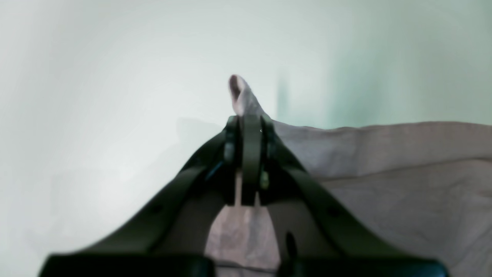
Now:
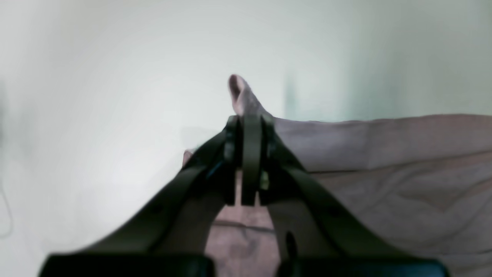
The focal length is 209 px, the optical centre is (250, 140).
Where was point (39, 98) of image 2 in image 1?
[24, 112]
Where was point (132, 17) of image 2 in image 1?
[134, 30]
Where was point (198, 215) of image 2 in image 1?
on the gripper
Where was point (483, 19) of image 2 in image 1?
[488, 60]
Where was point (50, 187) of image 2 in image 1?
[31, 211]
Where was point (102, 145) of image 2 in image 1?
[92, 167]
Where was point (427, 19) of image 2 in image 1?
[435, 56]
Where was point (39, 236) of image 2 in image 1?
[15, 265]
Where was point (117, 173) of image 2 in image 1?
[107, 199]
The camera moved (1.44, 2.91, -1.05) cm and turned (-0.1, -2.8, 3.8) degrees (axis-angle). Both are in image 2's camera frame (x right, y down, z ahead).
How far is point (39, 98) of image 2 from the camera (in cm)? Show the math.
Match in image 1: (24, 112)
Lens distortion: too large to triangulate
Depth by eye ≈ 20.2 cm
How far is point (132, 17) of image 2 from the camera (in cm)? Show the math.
Match in image 1: (134, 30)
Lens distortion: small
With the camera's turn undone = (134, 30) rotated by (0.1, 2.8, -3.8) degrees = (140, 40)
Shift in y = 40 - 17 = 23 px
Pixels from centre = 40 - 140 = -100 px
Depth = (focal length · move down - pixels from centre · move ahead) / shift = (209 · 2.91 - (-100) · (-1.05)) / 23 = (608.19 - 105) / 23 = 503.19 / 23 = 21.9 cm
